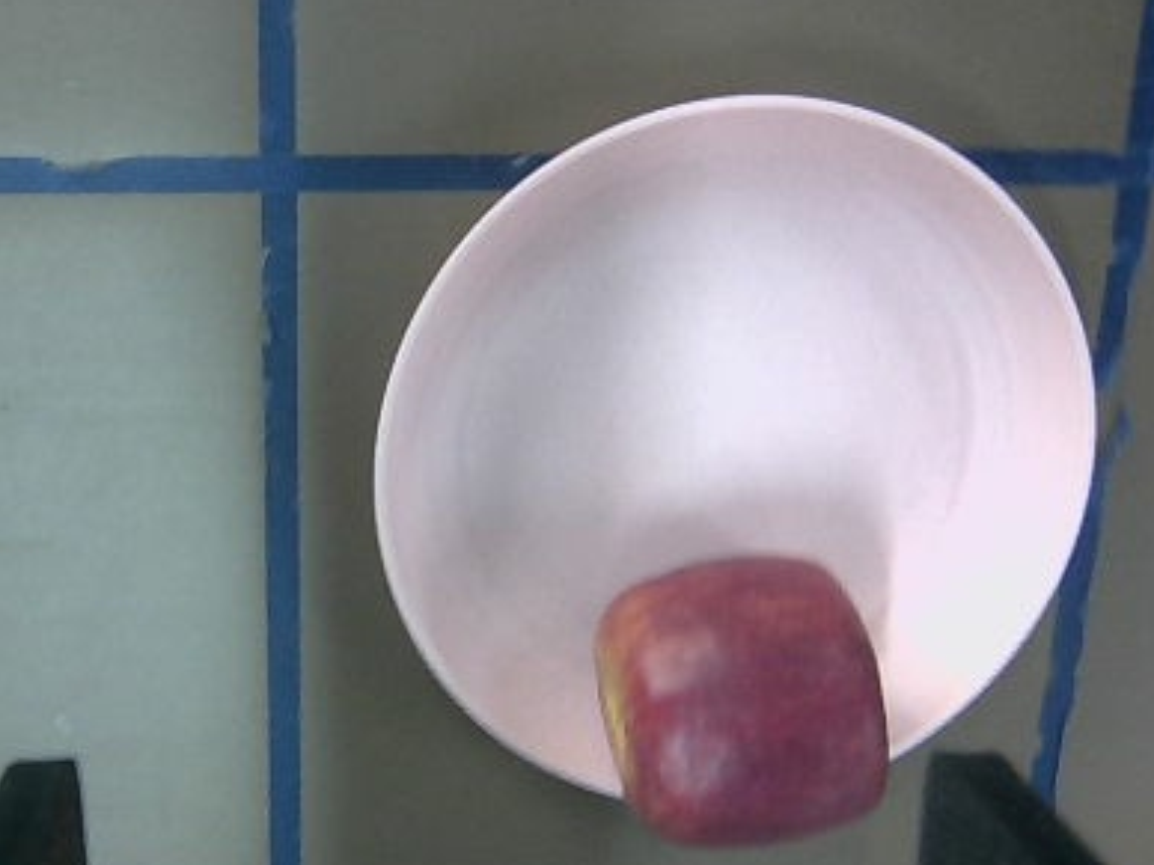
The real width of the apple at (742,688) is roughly 7.1 cm.
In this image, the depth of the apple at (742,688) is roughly 35.2 cm.
